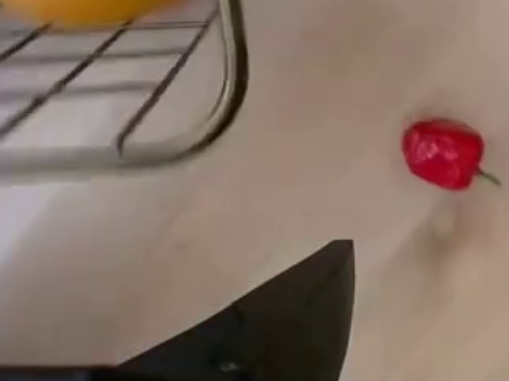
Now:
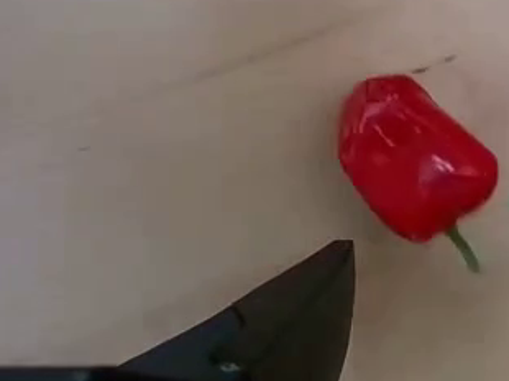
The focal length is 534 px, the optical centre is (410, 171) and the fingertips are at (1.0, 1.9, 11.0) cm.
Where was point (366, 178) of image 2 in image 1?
[418, 169]
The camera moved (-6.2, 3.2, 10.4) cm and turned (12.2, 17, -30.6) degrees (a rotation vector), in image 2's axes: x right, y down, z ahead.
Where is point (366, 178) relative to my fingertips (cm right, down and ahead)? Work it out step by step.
Match in image 1: (418, 169)
Lens distortion: small
With the camera's turn undone = (418, 169) rotated by (-12.2, -17, 30.6) degrees = (230, 243)
Disparity in x = 230 − 366 = -136 px
Pixels from centre = 230 − 410 = -180 px
Depth = (focal length × move right − pixels from centre × move ahead) / disparity = (534 × (-6.2) − (-180) × 10.4) / (-136) = (-3310.8 − (-1872)) / (-136) = -1438.8 / (-136) = 10.6 cm
Right of the camera = (x − centre x) × depth / focal length = (366 − 410) × 10.6 / 534 = -0.9 cm
Down from the camera = (y − centre y) × depth / focal length = (178 − 171) × 10.6 / 534 = 0.1 cm
Offset = (right, down, depth) − fingertips = (-0.9, 0.1, 10.6) − (1.0, 1.9, 11.0) = (-1.9, -1.8, -0.4) cm
Is that point where the fingertips would close? maybe
